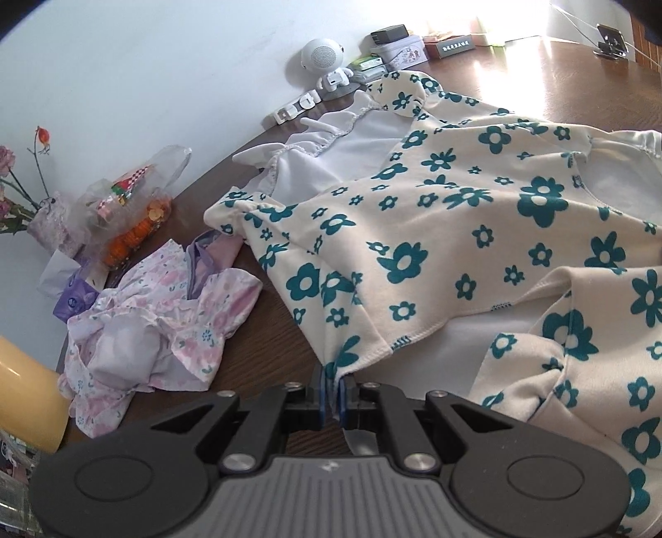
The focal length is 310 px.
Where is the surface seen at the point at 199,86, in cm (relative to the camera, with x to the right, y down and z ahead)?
(-26.4, -42.7, 46.8)

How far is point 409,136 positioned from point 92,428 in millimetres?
448

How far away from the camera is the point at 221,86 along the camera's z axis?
0.485 meters

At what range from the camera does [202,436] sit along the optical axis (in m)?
0.066

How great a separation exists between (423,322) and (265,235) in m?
0.158

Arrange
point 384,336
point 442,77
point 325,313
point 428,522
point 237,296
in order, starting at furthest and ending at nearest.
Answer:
point 442,77
point 237,296
point 325,313
point 384,336
point 428,522

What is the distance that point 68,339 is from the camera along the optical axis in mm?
256

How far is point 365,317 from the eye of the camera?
6.10 inches

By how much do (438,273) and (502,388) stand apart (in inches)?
3.10

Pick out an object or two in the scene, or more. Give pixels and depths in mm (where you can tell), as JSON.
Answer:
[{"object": "crumpled pink floral garment", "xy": [157, 326], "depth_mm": 236}, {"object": "yellow jug", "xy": [25, 401]}, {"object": "white speaker", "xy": [323, 54], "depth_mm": 437}]

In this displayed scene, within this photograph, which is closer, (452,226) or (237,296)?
(452,226)

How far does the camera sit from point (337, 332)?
0.162 metres

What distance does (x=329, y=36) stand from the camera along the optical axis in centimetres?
46.0

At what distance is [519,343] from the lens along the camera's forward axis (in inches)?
4.39

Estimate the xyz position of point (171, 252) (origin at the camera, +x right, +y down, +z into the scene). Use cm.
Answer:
(-20.8, -5.9, 36.2)

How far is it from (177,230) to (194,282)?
0.698 ft

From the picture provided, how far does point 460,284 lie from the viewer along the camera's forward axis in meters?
0.160
